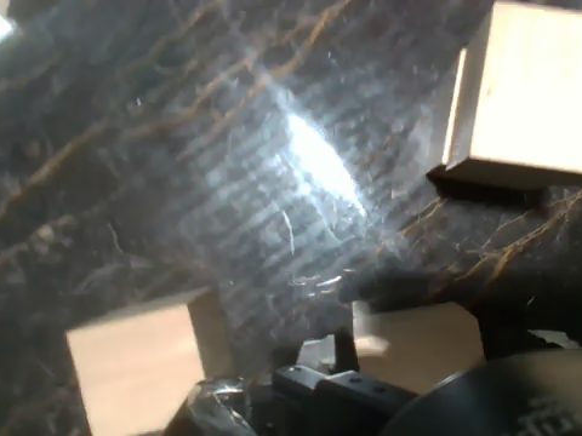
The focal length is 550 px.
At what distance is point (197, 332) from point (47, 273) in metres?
0.094

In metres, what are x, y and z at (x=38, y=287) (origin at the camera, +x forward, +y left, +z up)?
(0.261, 0.115, -0.032)

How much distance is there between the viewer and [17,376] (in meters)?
0.261

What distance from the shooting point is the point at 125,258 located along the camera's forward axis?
25.9 centimetres

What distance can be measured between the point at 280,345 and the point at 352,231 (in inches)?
2.43

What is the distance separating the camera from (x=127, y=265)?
0.848 feet

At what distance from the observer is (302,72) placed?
0.256 metres

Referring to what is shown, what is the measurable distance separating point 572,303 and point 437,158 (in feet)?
0.308

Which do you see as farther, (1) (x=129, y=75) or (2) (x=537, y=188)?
(1) (x=129, y=75)

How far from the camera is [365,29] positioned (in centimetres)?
25.4

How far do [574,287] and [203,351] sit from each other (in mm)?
167

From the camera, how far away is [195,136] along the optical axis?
0.847 ft

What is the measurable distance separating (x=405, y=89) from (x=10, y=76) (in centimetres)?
18.3

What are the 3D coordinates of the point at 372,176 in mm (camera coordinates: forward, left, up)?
(252, -38, 19)

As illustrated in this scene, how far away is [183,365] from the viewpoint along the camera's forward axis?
205 millimetres

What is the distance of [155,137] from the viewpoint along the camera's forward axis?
25.9 cm

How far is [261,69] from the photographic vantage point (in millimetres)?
257

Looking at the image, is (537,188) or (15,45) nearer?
(537,188)

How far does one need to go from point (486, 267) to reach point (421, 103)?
0.081 metres

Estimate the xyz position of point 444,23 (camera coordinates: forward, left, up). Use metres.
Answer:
(0.252, -0.071, 0.090)
